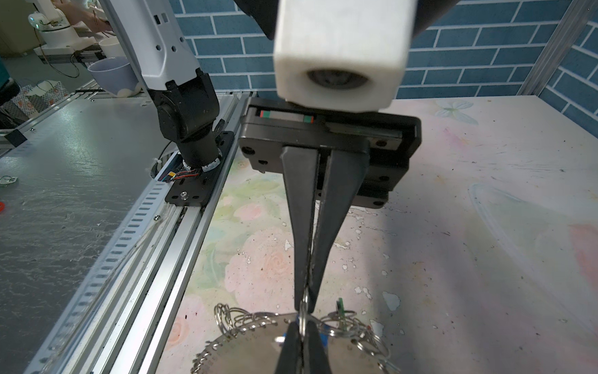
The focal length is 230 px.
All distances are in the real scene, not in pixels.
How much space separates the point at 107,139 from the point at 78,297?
373 millimetres

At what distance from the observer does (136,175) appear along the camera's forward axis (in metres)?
0.435

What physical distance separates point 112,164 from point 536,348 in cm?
68.5

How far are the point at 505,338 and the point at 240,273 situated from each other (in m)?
0.298

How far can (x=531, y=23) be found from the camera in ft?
1.767

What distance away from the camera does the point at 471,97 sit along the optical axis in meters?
0.584

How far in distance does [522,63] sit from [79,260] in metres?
0.983

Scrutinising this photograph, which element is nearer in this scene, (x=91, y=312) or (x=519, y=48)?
(x=91, y=312)

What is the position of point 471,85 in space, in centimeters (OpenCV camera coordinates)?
(46.1, -25.2, 62.8)

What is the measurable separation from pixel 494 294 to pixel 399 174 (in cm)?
24.3

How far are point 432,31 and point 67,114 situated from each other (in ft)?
3.088

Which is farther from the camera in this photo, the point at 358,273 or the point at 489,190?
the point at 489,190

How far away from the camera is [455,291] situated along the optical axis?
261 millimetres

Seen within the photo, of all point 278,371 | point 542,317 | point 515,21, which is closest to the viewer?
point 278,371

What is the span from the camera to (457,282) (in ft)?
0.880

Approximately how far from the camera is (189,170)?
16.31 inches

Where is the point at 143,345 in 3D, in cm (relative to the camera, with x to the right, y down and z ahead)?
(-16.9, 16.1, 23.9)

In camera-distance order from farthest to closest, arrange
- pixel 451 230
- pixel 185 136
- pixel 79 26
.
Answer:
1. pixel 79 26
2. pixel 185 136
3. pixel 451 230

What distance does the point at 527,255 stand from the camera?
288 mm

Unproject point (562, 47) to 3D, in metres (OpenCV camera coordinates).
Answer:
(0.599, -0.297, 0.542)

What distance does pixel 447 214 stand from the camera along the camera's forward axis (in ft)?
1.114

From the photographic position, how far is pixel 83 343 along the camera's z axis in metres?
0.241

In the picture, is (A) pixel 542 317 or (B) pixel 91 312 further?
(B) pixel 91 312
